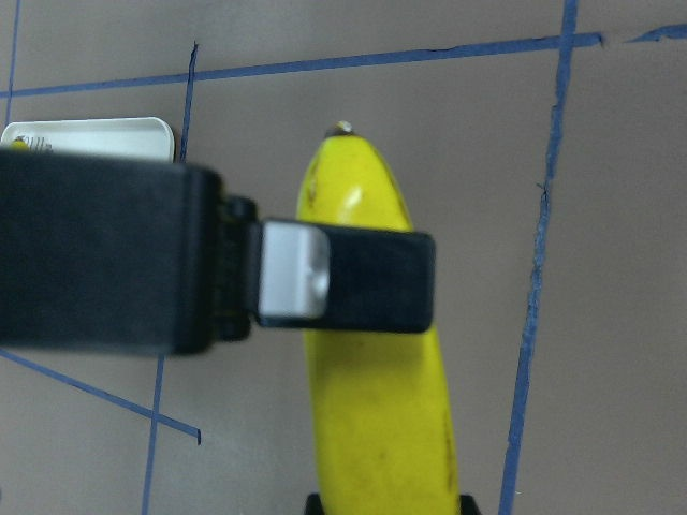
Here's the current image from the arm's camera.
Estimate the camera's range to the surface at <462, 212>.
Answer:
About 40.8 cm from the camera.
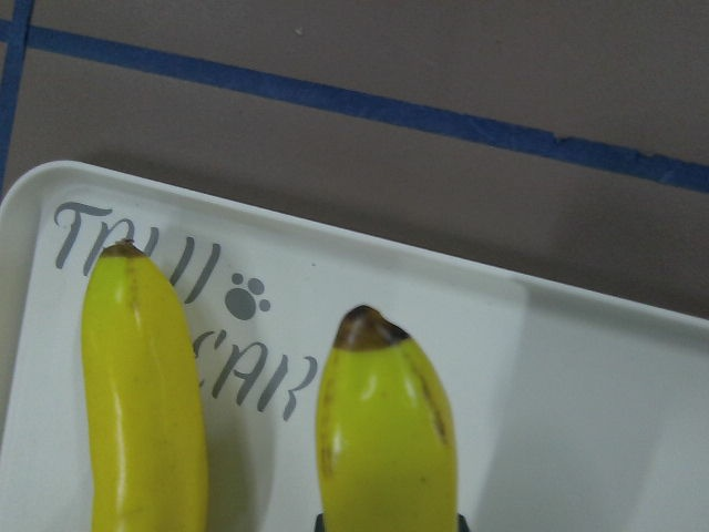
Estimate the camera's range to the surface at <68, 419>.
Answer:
About 23.0 cm from the camera.
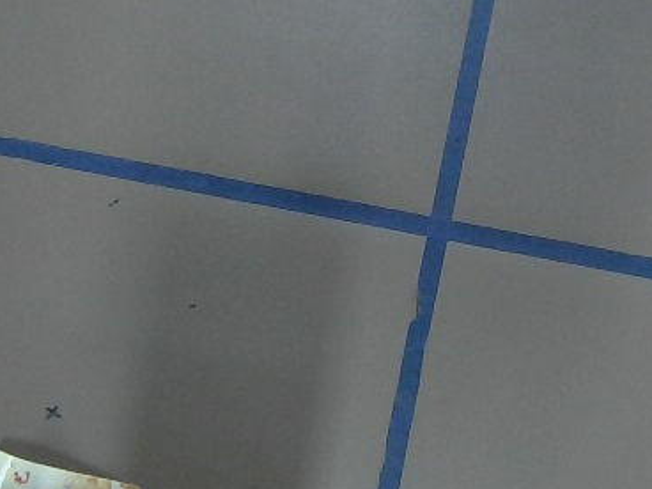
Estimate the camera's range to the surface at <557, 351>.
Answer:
About 38.3 cm from the camera.
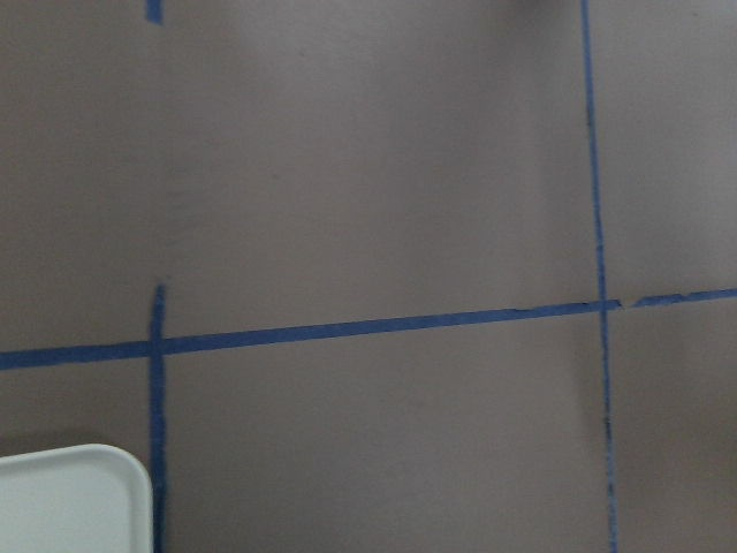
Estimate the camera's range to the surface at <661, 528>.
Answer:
About 54.0 cm from the camera.
